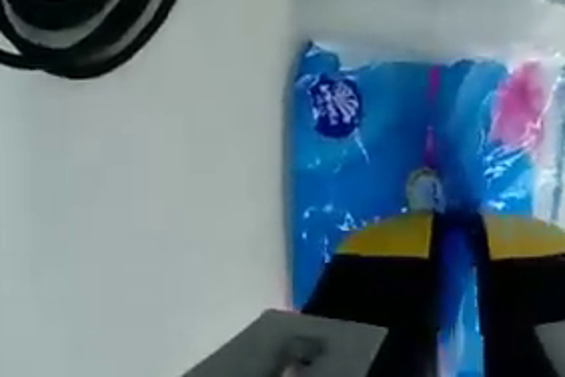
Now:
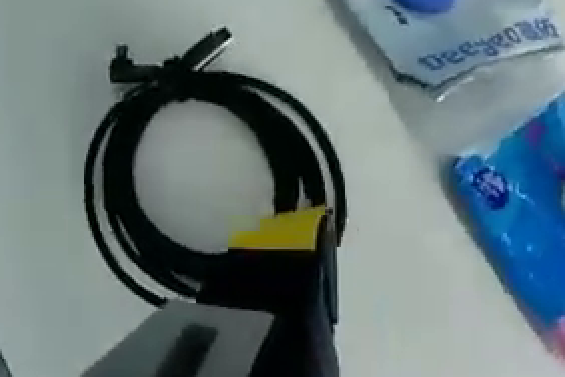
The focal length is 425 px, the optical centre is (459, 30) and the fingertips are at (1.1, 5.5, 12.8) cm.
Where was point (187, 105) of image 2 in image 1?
out of view
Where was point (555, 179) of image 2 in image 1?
[418, 156]
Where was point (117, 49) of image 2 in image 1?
out of view
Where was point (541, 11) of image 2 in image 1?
out of view
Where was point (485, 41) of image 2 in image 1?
out of view
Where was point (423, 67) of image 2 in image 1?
out of view
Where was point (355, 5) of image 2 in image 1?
out of view
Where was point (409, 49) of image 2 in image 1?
out of view
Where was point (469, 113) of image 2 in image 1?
[373, 2]
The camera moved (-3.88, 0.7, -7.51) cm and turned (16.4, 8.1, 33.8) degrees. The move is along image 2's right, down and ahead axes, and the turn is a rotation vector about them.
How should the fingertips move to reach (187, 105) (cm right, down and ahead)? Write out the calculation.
Match in image 1: out of view, so can't triangulate
Depth by eye ≈ 16.4 cm
Right of the camera ≈ -12.5 cm
Down from the camera ≈ 3.5 cm
From the fingertips = (right, down, depth) - fingertips = (-12.5, 3.5, 16.4) - (1.1, 5.5, 12.8) = (-13.6, -2.0, 3.6) cm
If I closed now, would that point be between the fingertips? no
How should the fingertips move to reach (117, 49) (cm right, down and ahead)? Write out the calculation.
Match in image 1: out of view, so can't triangulate
Depth by eye ≈ 14.9 cm
Right of the camera ≈ -15.8 cm
Down from the camera ≈ 0.9 cm
From the fingertips = (right, down, depth) - fingertips = (-15.8, 0.9, 14.9) - (1.1, 5.5, 12.8) = (-16.9, -4.6, 2.1) cm
If I closed now, would that point be between the fingertips? no
